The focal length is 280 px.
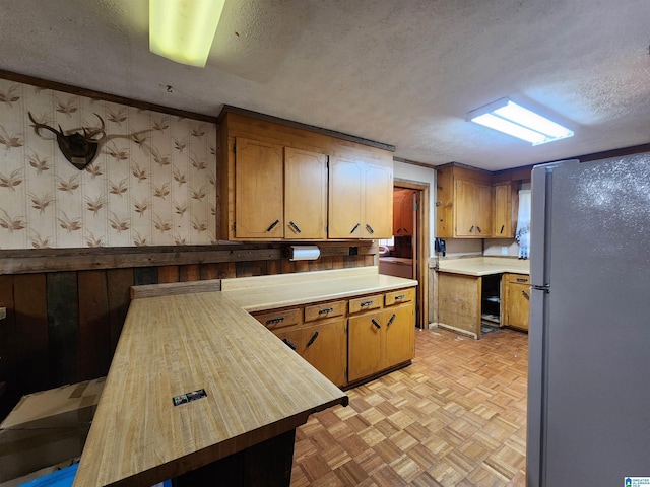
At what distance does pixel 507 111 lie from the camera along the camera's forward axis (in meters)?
2.09

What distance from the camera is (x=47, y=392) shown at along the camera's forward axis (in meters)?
1.50

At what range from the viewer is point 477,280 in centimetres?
358

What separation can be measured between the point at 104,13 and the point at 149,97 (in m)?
0.80

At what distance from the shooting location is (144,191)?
2.06 meters

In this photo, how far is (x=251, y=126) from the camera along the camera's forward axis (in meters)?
2.17

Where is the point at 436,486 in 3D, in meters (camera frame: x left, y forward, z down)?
(-0.59, 1.49, 1.29)

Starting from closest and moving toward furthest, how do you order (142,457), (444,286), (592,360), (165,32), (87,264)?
(142,457) < (592,360) < (165,32) < (87,264) < (444,286)

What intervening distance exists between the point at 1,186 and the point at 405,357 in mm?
3297

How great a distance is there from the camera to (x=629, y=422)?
33.4 inches

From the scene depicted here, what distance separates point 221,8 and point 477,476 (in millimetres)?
2569

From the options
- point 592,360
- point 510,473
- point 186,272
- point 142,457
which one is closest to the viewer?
point 142,457

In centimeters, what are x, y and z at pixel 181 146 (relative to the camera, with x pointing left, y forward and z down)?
(112, 219, -76)

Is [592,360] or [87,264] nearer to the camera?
[592,360]

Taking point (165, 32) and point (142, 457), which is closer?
point (142, 457)

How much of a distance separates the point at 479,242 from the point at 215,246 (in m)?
4.18

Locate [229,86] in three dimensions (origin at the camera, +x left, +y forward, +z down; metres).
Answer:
(0.62, 1.81, -1.02)

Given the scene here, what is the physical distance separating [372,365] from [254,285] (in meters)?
1.28

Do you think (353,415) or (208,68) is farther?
(353,415)

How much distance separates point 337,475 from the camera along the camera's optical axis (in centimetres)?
156

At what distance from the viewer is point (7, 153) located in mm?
1675

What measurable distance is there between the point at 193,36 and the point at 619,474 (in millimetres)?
2215

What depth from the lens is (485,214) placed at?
4230 millimetres
